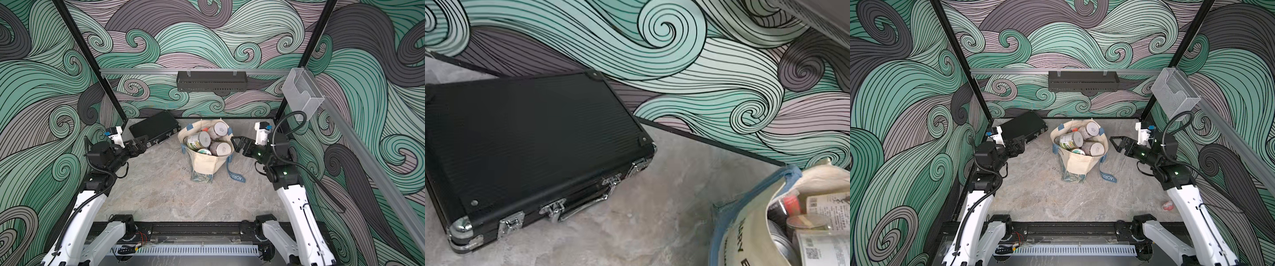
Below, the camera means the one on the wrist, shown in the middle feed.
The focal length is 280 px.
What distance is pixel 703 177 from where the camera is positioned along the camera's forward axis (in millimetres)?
568

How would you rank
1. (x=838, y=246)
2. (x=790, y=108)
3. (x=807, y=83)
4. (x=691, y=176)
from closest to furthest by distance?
(x=838, y=246) → (x=691, y=176) → (x=807, y=83) → (x=790, y=108)

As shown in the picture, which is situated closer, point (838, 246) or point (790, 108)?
point (838, 246)

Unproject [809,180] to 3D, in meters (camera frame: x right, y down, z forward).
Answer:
(0.229, 0.059, 0.348)

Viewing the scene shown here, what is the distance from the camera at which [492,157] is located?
37.1 centimetres

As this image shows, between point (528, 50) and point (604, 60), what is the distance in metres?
0.134

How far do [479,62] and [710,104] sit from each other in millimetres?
464

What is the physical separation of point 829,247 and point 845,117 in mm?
558

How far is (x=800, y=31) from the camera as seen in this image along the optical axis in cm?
52.1

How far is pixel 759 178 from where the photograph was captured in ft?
2.097

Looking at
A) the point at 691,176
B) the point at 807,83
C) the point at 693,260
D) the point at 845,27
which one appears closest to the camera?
the point at 845,27

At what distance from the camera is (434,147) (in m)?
0.353

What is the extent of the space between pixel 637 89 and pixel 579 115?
0.182 metres

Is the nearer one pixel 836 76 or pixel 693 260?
pixel 693 260

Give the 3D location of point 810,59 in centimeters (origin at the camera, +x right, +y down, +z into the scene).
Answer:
(37.5, -14.8, 56.3)

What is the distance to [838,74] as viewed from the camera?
1.920ft

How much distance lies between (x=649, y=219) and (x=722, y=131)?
0.332 metres

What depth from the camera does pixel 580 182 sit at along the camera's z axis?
1.300 feet

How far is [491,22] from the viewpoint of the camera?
517 mm

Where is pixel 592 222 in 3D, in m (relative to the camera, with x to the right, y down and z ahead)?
(-0.061, 0.122, 0.426)

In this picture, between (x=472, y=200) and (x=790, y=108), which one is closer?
(x=472, y=200)

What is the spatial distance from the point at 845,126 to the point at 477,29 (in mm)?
859

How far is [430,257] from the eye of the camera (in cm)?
33.8
